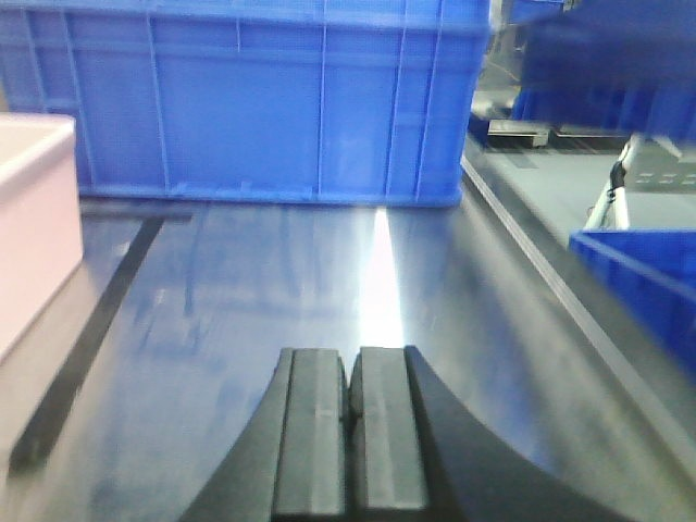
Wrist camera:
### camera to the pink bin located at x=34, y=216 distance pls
approx. 31 cm

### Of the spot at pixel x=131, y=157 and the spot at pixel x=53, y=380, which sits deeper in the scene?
the spot at pixel x=131, y=157

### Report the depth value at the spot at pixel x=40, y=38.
approx. 42 cm

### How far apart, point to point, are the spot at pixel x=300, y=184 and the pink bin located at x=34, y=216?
approx. 23 cm

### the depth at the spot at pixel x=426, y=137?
approx. 48 cm

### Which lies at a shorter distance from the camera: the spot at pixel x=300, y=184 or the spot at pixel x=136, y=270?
the spot at pixel x=136, y=270

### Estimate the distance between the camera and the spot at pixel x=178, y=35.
approx. 42 cm

